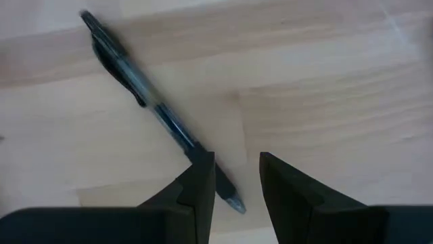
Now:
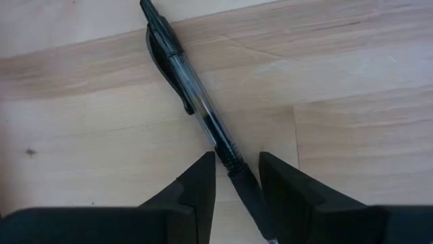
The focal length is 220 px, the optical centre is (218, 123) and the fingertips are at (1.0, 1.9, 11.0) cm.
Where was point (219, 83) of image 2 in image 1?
[168, 73]
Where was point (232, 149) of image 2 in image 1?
[186, 134]
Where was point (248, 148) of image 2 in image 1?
[200, 129]
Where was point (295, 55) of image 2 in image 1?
[237, 49]
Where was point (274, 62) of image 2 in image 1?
[218, 54]
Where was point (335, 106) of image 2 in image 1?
[276, 90]
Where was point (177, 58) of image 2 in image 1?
[123, 60]
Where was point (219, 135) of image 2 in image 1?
[173, 123]
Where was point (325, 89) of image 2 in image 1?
[265, 77]
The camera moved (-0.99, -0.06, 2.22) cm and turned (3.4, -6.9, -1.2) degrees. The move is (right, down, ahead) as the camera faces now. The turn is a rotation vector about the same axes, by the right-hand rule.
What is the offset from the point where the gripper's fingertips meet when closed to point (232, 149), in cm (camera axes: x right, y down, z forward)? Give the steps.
Same point in image 1: (186, 134)
Lens distortion: small
Corrected for the turn = (186, 134) rotated by (-3.4, 6.9, 1.2) degrees = (212, 147)
Disparity in x = 212 − 232 = -20 px
Pixels from centre = 212 − 218 = -6 px
Depth = (focal length × move right − pixels from centre × move ahead) ÷ disparity = (220 × (-0.99) − (-6) × 2.22) ÷ (-20) = (-217.8 − (-13.32)) ÷ (-20) = -204.48 ÷ (-20) = 10.2 cm
Right of the camera = (x − centre x) × depth ÷ focal length = (232 − 218) × 10.2 ÷ 220 = 0.6 cm
Down from the camera = (y − centre y) × depth ÷ focal length = (149 − 123) × 10.2 ÷ 220 = 1.2 cm
Offset = (right, down, depth) − fingertips = (0.6, 1.2, 10.2) − (1.0, 1.9, 11.0) = (-0.4, -0.7, -0.8) cm
Would the fingertips close on that exact spot? yes
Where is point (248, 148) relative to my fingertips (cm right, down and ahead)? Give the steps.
Same point in image 1: (200, 129)
Lens distortion: small
Corrected for the turn = (200, 129) rotated by (-3.4, 6.9, 1.2) degrees = (226, 142)
Disparity in x = 226 − 248 = -22 px
Pixels from centre = 226 − 218 = 8 px
Depth = (focal length × move right − pixels from centre × move ahead) ÷ disparity = (220 × (-0.99) − 8 × 2.22) ÷ (-22) = (-217.8 − 17.76) ÷ (-22) = -235.56 ÷ (-22) = 10.7 cm
Right of the camera = (x − centre x) × depth ÷ focal length = (248 − 218) × 10.7 ÷ 220 = 1.5 cm
Down from the camera = (y − centre y) × depth ÷ focal length = (148 − 123) × 10.7 ÷ 220 = 1.2 cm
Offset = (right, down, depth) − fingertips = (1.5, 1.2, 10.7) − (1.0, 1.9, 11.0) = (0.5, -0.7, -0.3) cm
Would the fingertips close on that exact spot? yes
